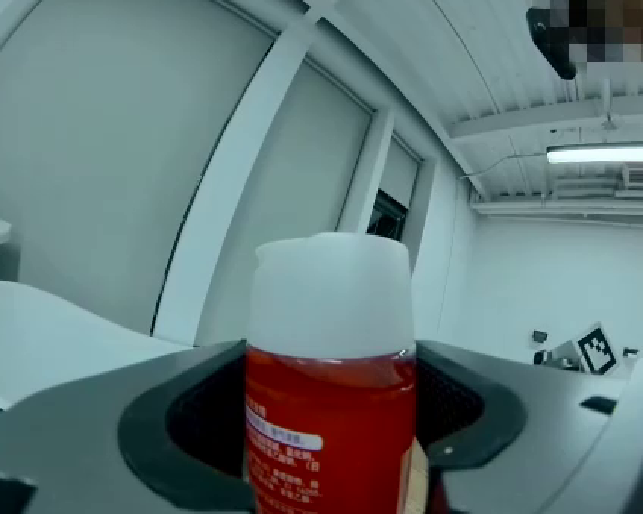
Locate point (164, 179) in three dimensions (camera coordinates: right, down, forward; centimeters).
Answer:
(-81.0, -37.8, 99.7)

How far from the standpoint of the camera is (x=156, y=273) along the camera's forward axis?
1.053 meters

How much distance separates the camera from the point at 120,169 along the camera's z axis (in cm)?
85.6

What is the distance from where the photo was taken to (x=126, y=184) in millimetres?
890

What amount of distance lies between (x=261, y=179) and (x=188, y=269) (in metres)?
0.664

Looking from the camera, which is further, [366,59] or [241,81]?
[366,59]

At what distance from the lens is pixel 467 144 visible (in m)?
1.962

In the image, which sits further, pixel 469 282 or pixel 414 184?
pixel 469 282

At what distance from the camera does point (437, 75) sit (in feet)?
4.459

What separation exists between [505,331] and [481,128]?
231.0 cm

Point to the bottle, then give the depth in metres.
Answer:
[334, 428], 0.062 metres

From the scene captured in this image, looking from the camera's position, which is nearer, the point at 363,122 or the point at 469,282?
the point at 363,122

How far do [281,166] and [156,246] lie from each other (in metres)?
0.861

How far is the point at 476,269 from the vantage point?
2.690m

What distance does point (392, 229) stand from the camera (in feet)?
7.256

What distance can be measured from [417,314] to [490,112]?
1998 mm

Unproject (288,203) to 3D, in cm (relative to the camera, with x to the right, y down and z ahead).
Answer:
(-21.1, -33.9, 143.2)

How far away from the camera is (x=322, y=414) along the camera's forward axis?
0.062 meters
